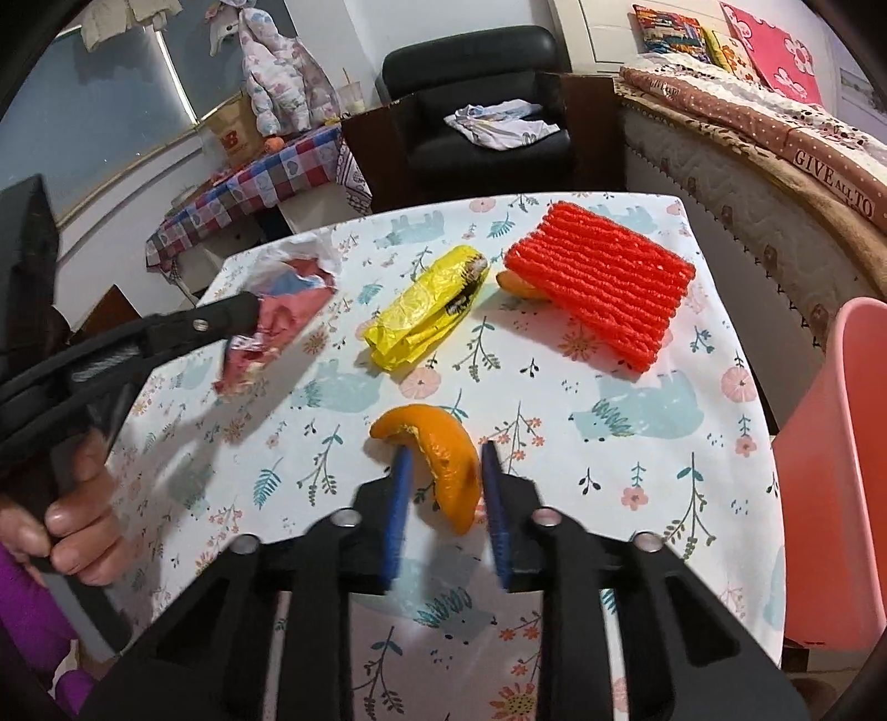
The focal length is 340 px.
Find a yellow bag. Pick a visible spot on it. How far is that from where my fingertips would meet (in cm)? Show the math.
Where the fingertips would meet: pixel (448, 459), depth ~ 12.9 cm
Yellow bag: pixel (429, 309), depth ~ 19.0 cm
Ahead = object depth - fingertip depth = 19.0 - 12.9 = 6.1 cm
Right of the fingertips ~ -1.0 cm
Down from the fingertips ~ -6.8 cm
Total distance = sqrt(ahead**2 + right**2 + down**2) = sqrt(6.1**2 + (-1.0)**2 + (-6.8)**2) = 9.2 cm
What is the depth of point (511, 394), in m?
0.163
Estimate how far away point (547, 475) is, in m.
0.132
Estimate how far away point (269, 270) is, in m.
0.163
